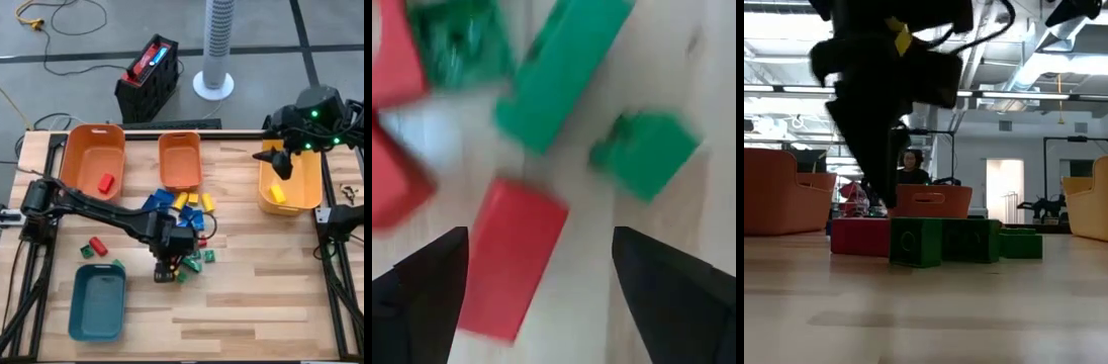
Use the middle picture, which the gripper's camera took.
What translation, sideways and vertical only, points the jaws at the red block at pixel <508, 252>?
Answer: 1.1 cm to the left, 0.9 cm down.
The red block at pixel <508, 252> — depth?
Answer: 12.0 cm.
